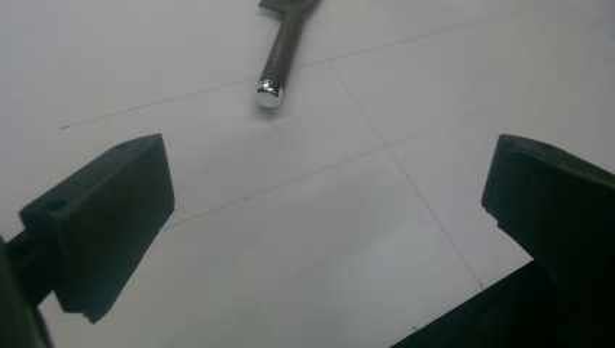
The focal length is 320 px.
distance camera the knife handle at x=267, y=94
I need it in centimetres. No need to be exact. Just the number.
21
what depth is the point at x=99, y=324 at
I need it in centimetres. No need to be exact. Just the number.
15
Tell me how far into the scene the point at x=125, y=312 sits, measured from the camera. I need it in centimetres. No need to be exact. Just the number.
15
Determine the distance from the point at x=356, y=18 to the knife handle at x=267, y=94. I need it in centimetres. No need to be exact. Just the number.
14
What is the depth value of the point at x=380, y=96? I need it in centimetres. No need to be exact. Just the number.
25
